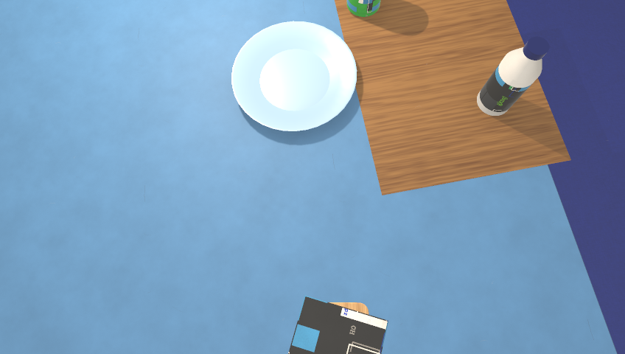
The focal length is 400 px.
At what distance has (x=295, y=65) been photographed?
0.745 metres

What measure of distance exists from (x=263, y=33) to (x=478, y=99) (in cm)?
40.7

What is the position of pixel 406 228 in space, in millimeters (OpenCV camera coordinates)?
(152, 83, 650)

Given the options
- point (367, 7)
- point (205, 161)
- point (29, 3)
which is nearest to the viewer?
point (205, 161)

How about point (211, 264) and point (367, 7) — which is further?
point (367, 7)

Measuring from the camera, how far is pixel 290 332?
1.996 ft

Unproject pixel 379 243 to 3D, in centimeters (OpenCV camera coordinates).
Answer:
(10.7, 10.6, 64.5)

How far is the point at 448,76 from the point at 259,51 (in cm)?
35.0

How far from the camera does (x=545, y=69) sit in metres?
1.569

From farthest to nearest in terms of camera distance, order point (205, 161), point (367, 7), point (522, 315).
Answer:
1. point (367, 7)
2. point (205, 161)
3. point (522, 315)

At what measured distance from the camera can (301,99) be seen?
723 mm

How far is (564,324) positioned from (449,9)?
0.579 m

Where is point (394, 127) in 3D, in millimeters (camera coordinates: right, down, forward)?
(144, -86, 704)

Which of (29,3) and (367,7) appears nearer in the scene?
(367,7)

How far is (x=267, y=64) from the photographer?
74.8 cm

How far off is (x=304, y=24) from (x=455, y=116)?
0.324m

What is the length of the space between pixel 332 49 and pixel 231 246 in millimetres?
397

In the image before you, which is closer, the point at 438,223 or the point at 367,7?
the point at 438,223

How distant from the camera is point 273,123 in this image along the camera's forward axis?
2.278 feet

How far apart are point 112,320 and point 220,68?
1.529ft

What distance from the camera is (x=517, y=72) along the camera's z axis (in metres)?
0.592

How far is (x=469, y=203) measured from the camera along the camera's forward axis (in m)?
0.659

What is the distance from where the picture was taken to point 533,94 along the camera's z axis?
0.714 m
